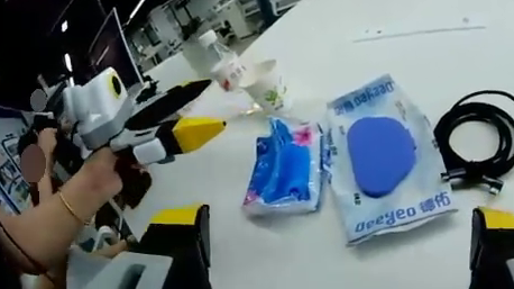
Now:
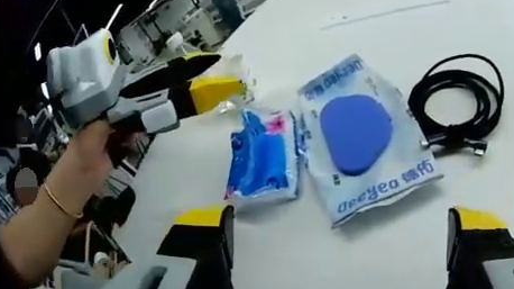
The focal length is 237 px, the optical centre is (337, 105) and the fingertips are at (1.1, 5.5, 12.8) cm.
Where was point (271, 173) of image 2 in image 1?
[293, 184]
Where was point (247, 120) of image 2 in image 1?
[275, 128]
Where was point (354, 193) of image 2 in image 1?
[372, 215]
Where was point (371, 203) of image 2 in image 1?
[388, 228]
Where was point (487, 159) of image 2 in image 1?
[502, 196]
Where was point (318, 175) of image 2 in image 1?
[340, 193]
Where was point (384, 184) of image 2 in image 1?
[402, 211]
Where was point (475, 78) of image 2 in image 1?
[500, 114]
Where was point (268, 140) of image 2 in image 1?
[294, 150]
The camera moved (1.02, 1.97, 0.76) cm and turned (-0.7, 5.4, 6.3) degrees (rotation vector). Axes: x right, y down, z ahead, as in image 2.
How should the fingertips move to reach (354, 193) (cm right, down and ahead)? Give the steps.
Match in image 1: (372, 215)
Lens distortion: too large to triangulate
Depth: about 20.2 cm
Right of the camera: about 1.5 cm
Down from the camera: about 8.0 cm
From the fingertips = (right, down, depth) - fingertips = (1.5, 8.0, 20.2) - (1.1, 5.5, 12.8) = (0.4, 2.5, 7.4) cm
Between the fingers? no
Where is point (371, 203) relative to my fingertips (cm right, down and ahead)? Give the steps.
Match in image 1: (388, 228)
Lens distortion: too large to triangulate
Depth: about 17.8 cm
Right of the camera: about 2.7 cm
Down from the camera: about 7.9 cm
From the fingertips = (right, down, depth) - fingertips = (2.7, 7.9, 17.8) - (1.1, 5.5, 12.8) = (1.6, 2.4, 5.0) cm
Between the fingers? no
